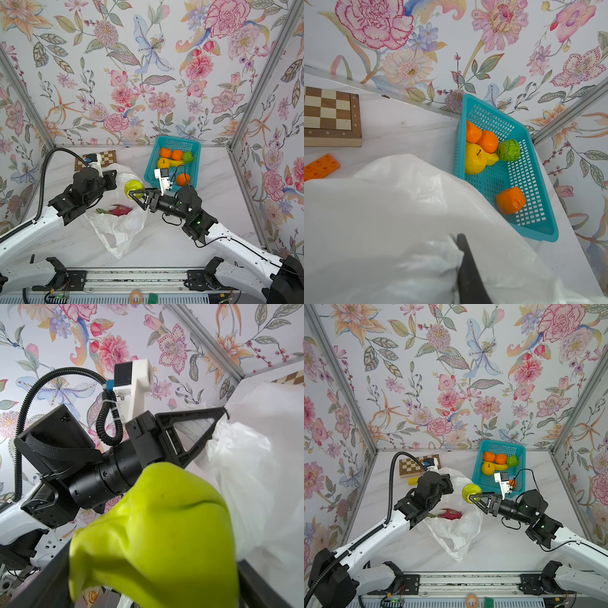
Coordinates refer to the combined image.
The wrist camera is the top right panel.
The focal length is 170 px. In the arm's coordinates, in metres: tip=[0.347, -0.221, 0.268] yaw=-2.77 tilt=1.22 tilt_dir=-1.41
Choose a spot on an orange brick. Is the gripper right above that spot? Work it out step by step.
Orange brick: at (316, 168)
Spot straight below the gripper: (373, 282)
Gap right in the picture ≈ -0.139 m
Gap up in the picture ≈ 0.148 m
Picture right, in the arm's axes = (cos(yaw), sin(yaw)) = (cos(-2.77), sin(-2.77)) = (-0.932, -0.363)
Picture up, in the arm's axes = (-sin(yaw), cos(yaw)) = (0.363, -0.932)
Move = gap right × picture right + gap up × picture up = -0.139 × (-0.932, -0.363) + 0.148 × (0.363, -0.932) = (0.183, -0.087) m
Goal = tip + move = (0.347, -0.221) + (0.183, -0.087) = (0.530, -0.308) m
Distance to move = √(0.183² + (-0.087)²) = 0.203 m
Lined up (within 0.02 m)? 0.203 ≥ 0.02, so no
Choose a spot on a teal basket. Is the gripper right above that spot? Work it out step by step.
Teal basket: at (542, 210)
Spot straight below the gripper: (373, 282)
Gap right in the picture ≈ 0.340 m
Gap up in the picture ≈ 0.134 m
Picture right, in the arm's axes = (cos(yaw), sin(yaw)) = (cos(-2.77), sin(-2.77)) = (-0.932, -0.363)
Picture up, in the arm's axes = (-sin(yaw), cos(yaw)) = (0.363, -0.932)
Move = gap right × picture right + gap up × picture up = 0.340 × (-0.932, -0.363) + 0.134 × (0.363, -0.932) = (-0.268, -0.248) m
Goal = tip + move = (0.347, -0.221) + (-0.268, -0.248) = (0.079, -0.469) m
Distance to move = √((-0.268)² + (-0.248)²) = 0.365 m
Lined up (within 0.02 m)? 0.365 ≥ 0.02, so no
